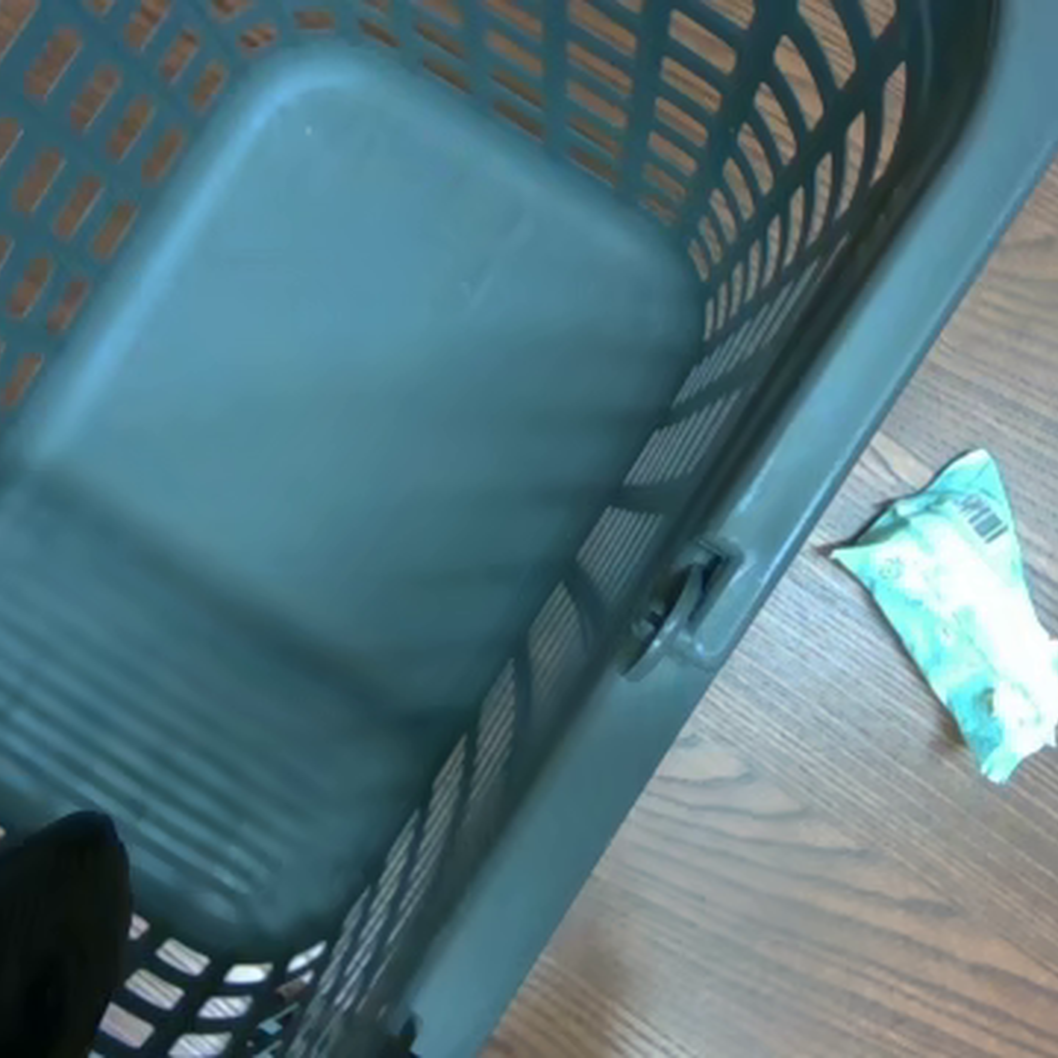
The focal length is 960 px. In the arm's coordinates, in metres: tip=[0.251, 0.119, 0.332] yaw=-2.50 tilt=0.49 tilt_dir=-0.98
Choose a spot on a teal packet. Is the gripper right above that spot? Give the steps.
Teal packet: pixel (936, 556)
Spot straight below the gripper: (600, 742)
Error right in the picture ≈ 0.156 m
Error up in the picture ≈ 0.035 m
Picture right, in the arm's axes = (cos(yaw), sin(yaw)) = (cos(-2.50), sin(-2.50)) = (-0.801, -0.598)
Picture up, in the arm's axes = (-sin(yaw), cos(yaw)) = (0.598, -0.801)
Move = error right × picture right + error up × picture up = 0.156 × (-0.801, -0.598) + 0.035 × (0.598, -0.801) = (-0.104, -0.121) m
Goal = tip + move = (0.251, 0.119) + (-0.104, -0.121) = (0.147, -0.002) m
Length of the move = √((-0.104)² + (-0.121)²) = 0.160 m
Lined up (within 0.02 m)? 0.160 ≥ 0.02, so no
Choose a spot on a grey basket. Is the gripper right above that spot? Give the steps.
Grey basket: pixel (380, 312)
Spot straight below the gripper: (600, 742)
Error right in the picture ≈ -0.095 m
Error up in the picture ≈ 0.140 m
Picture right, in the arm's axes = (cos(yaw), sin(yaw)) = (cos(-2.50), sin(-2.50)) = (-0.801, -0.598)
Picture up, in the arm's axes = (-sin(yaw), cos(yaw)) = (0.598, -0.801)
Move = error right × picture right + error up × picture up = -0.095 × (-0.801, -0.598) + 0.140 × (0.598, -0.801) = (0.160, -0.055) m
Goal = tip + move = (0.251, 0.119) + (0.160, -0.055) = (0.411, 0.064) m
Length of the move = √(0.160² + (-0.055)²) = 0.169 m
Lined up (within 0.02 m)? 0.169 ≥ 0.02, so no
